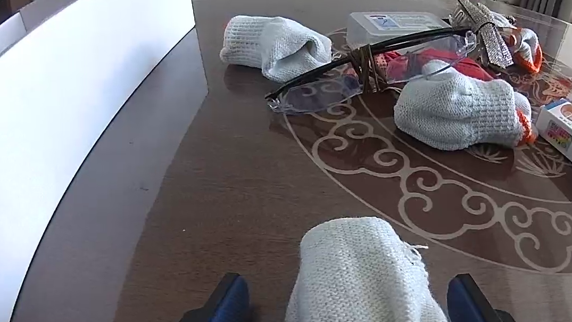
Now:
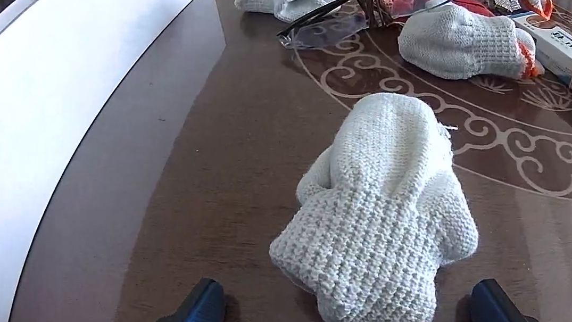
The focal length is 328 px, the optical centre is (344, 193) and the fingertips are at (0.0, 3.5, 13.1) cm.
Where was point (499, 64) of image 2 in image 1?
[496, 133]
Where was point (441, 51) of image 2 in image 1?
[439, 122]
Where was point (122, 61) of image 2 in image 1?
[103, 110]
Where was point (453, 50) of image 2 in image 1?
[451, 122]
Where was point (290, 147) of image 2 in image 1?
[282, 231]
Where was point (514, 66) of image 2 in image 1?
[511, 135]
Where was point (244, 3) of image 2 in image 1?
[230, 56]
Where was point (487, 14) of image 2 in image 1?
[483, 76]
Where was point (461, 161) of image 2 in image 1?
[460, 244]
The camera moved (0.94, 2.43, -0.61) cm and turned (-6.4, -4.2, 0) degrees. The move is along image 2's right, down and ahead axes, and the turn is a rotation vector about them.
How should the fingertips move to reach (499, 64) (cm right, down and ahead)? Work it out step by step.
In image 1: (496, 133)
Lens distortion: too large to triangulate
Estimated depth ~ 17.6 cm
Right of the camera ~ 9.6 cm
Down from the camera ~ -8.0 cm
Offset = (right, down, depth) - fingertips = (9.6, -8.0, 17.6) - (0.0, 3.5, 13.1) = (9.6, -11.5, 4.5) cm
Would the fingertips close on that exact spot? no
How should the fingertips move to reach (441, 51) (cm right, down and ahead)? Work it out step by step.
In image 1: (439, 122)
Lens distortion: too large to triangulate
Estimated depth ~ 17.7 cm
Right of the camera ~ 5.8 cm
Down from the camera ~ -8.5 cm
Offset = (right, down, depth) - fingertips = (5.8, -8.5, 17.7) - (0.0, 3.5, 13.1) = (5.8, -12.0, 4.6) cm
Would the fingertips close on that exact spot? no
